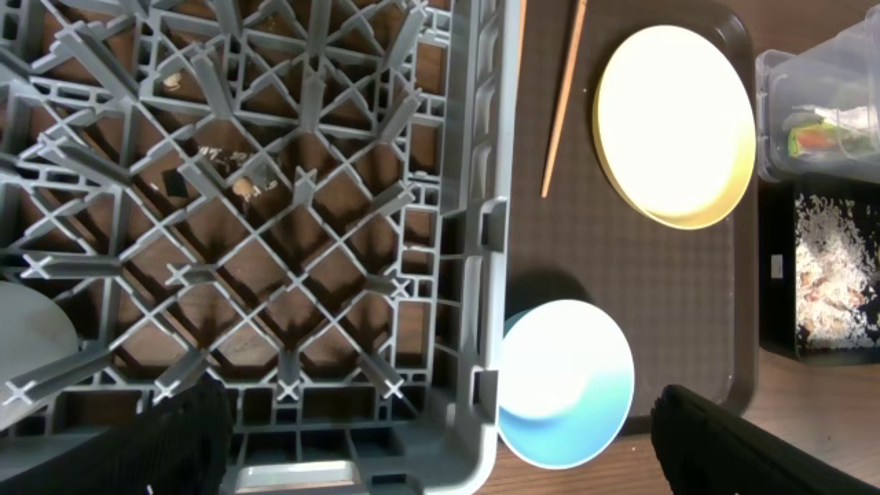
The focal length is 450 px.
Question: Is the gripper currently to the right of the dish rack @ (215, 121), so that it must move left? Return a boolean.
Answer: True

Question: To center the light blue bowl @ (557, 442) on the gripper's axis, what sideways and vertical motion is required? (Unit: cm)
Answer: Right by 8.6 cm, down by 20.5 cm.

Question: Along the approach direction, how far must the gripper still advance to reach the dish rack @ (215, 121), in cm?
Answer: 22.3 cm.

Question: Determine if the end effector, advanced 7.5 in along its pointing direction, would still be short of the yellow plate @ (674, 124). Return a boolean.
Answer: True

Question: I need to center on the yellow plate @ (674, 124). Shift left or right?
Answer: Right.

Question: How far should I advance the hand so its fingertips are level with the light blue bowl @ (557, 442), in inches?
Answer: 6.5 in.

